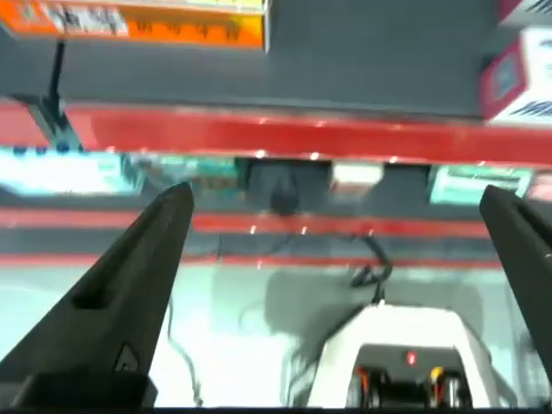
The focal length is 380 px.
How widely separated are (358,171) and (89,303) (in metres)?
0.559

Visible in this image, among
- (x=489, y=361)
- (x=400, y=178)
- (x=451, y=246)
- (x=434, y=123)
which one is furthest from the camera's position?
(x=451, y=246)

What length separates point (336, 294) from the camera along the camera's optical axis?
1.108 metres

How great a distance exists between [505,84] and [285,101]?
159mm

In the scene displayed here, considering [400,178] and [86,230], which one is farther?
[86,230]

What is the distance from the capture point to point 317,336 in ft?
3.596

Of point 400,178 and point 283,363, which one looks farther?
point 283,363

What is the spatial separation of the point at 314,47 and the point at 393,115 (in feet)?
0.272

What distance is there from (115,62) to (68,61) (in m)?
0.034

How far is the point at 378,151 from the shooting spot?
0.300 metres

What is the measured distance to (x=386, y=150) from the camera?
0.298 metres

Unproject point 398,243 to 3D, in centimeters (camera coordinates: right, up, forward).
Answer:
(34.9, -10.2, 104.0)

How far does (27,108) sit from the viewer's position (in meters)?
0.288

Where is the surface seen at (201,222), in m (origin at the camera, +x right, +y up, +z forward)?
(-0.126, -0.027, 0.671)

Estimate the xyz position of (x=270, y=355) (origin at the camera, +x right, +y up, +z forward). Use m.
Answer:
(-0.012, -0.431, 1.092)

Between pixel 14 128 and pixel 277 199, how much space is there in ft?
1.385

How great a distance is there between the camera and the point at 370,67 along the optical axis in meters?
0.292

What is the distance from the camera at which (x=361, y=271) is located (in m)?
1.103

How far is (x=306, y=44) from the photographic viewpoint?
0.977ft

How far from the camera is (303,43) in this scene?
29.8 centimetres

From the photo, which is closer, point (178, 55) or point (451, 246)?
point (178, 55)

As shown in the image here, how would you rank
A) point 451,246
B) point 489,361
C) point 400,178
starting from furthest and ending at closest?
point 451,246, point 489,361, point 400,178

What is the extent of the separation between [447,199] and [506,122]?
15.78 inches
